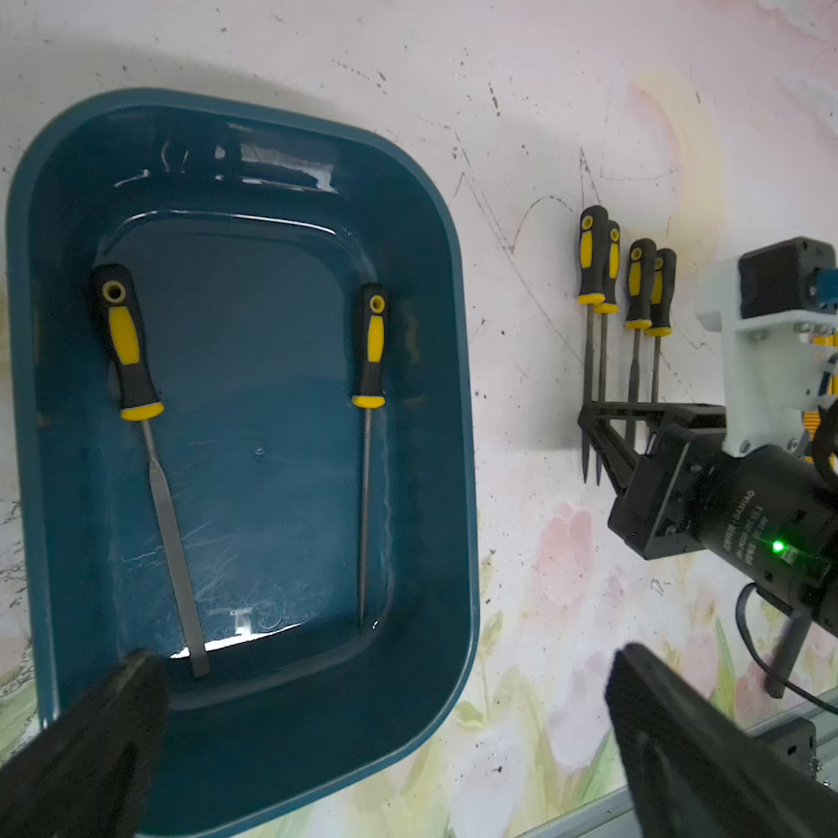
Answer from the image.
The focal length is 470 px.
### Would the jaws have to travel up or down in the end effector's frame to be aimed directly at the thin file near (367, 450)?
Down.

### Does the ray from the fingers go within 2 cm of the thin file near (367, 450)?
Nope.

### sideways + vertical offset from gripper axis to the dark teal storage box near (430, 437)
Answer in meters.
Right: 0.022 m; down: 0.032 m.

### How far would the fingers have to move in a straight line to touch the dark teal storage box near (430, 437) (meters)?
0.149 m.

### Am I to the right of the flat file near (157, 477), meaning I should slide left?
Yep.

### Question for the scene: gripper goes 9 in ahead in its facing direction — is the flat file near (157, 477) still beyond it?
Nope.

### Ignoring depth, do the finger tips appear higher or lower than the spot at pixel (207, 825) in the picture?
Higher.

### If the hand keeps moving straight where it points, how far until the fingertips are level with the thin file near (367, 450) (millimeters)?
158 mm.

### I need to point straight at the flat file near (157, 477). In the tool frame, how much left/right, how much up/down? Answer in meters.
Left: 0.104 m; down: 0.034 m.

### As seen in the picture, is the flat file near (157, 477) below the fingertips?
Nope.

